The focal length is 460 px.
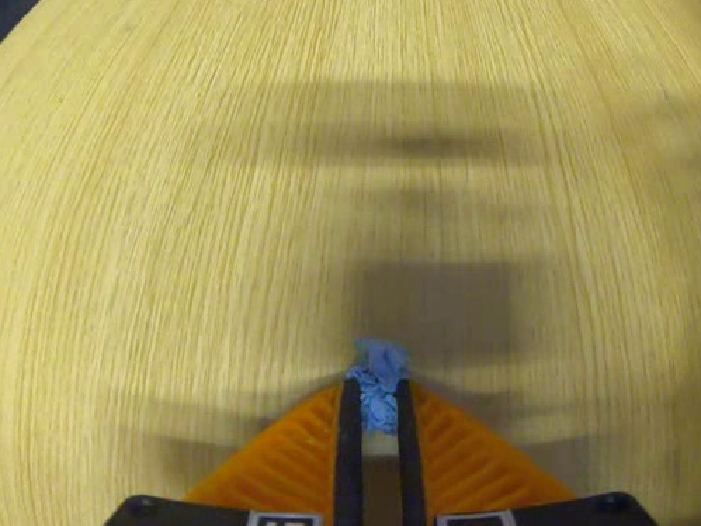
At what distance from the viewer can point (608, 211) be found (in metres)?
0.176

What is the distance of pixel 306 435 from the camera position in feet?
0.386

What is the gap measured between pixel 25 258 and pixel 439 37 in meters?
0.264

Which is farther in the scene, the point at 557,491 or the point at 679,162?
the point at 679,162

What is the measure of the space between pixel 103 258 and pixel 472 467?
174 mm

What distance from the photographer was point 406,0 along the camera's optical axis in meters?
0.239

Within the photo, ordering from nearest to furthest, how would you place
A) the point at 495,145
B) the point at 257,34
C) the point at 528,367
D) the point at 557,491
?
the point at 557,491 < the point at 528,367 < the point at 495,145 < the point at 257,34

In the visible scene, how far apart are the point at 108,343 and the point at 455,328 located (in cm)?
14.1

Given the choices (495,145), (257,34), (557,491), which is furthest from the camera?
(257,34)

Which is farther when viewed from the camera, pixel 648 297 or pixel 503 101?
pixel 503 101

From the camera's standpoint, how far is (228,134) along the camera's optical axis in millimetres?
204

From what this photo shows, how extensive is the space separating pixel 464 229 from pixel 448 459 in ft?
0.345

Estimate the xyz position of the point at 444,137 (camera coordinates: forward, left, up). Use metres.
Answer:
(0.195, -0.043, 0.065)

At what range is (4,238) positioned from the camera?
0.192 m

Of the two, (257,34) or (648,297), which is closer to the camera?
(648,297)

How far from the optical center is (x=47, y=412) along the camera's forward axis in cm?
15.7

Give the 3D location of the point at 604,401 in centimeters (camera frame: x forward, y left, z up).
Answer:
(14.7, -9.6, -6.4)

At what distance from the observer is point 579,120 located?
19.3 centimetres

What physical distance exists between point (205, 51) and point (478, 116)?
166mm

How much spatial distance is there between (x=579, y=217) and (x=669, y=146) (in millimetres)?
84

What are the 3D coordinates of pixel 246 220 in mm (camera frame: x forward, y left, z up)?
(186, 44, 20)

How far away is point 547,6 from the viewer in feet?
0.768

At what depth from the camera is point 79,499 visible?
14.2 cm
